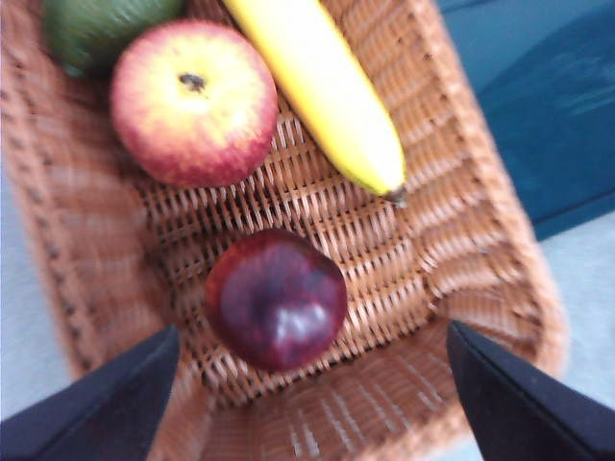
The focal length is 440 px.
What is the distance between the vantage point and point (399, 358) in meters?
0.227

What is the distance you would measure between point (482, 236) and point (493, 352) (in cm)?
11.6

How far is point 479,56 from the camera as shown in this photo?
27.7cm

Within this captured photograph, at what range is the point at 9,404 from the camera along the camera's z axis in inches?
8.49

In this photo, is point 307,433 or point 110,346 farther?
point 307,433

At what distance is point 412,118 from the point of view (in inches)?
8.76

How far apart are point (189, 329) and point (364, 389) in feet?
0.303

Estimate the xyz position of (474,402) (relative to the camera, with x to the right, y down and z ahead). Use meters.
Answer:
(0.038, 0.041, 0.105)

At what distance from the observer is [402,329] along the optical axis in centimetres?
23.9

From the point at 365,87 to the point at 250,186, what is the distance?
0.260 feet

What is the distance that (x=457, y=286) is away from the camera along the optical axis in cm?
22.6

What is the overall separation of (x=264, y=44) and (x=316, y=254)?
0.105m

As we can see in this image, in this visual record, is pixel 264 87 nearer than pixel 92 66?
Yes

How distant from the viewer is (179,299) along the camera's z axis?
0.223 meters

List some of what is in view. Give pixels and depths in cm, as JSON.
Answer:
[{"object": "red-orange fruit", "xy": [193, 102], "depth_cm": 17.1}, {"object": "plum", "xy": [276, 299], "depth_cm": 17.1}, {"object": "wicker basket", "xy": [452, 269], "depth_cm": 22.7}, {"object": "yellow banana", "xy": [322, 86], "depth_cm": 20.9}, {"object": "green fruit", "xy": [101, 27], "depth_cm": 19.3}]

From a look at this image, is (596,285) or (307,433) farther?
(596,285)

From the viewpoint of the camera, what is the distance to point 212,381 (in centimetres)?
22.2

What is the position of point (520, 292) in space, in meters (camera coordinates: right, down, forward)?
(0.093, 0.028, 0.198)
